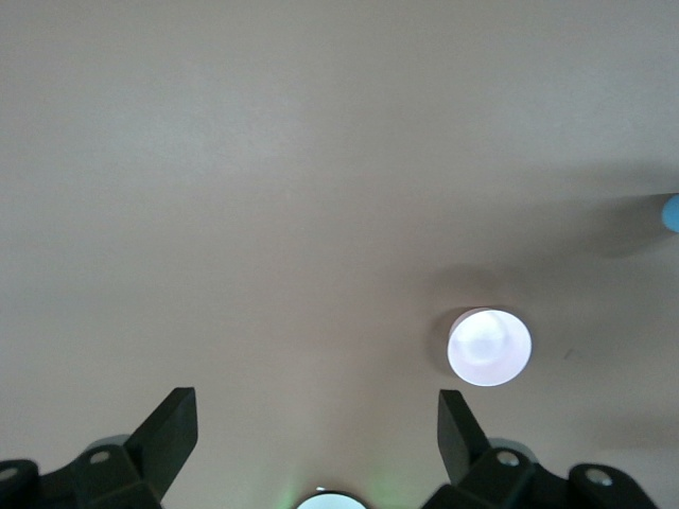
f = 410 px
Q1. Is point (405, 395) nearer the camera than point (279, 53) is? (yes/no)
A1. No

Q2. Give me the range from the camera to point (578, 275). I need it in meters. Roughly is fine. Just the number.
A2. 0.61

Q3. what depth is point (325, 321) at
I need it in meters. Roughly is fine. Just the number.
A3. 0.63

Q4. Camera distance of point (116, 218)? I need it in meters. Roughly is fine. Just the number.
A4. 0.61

